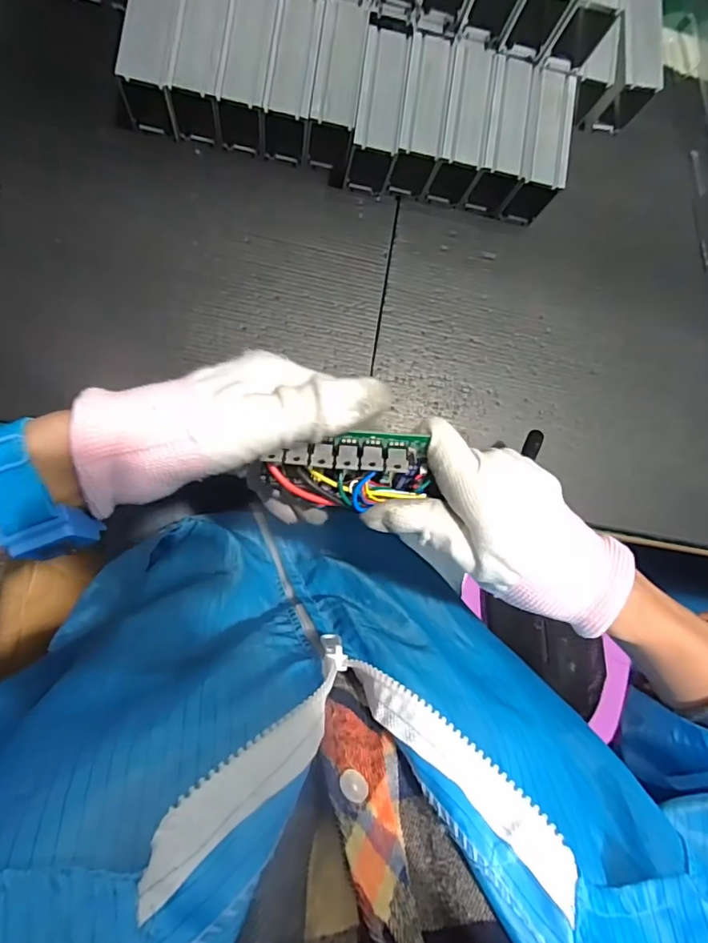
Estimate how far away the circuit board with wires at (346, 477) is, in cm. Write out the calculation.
Opposite edges: (260, 476), (427, 464)
Physical size ≈ 8.0 cm
Size in the image = √((427 - 260)² + (476 - 464)²) = 167 px
Focal length ≈ 530 px
Depth = focal length · physical size / size in the image = 530 · 8.0 / 167 = 25.4 cm
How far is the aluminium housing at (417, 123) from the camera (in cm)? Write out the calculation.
Opposite edges: (435, 37), (412, 193)
Physical size ≈ 11.5 cm
Size in the image = √((435 - 412)² + (193 - 37)²) = 158 px
Depth = focal length · physical size / size in the image = 530 · 11.5 / 158 = 38.6 cm
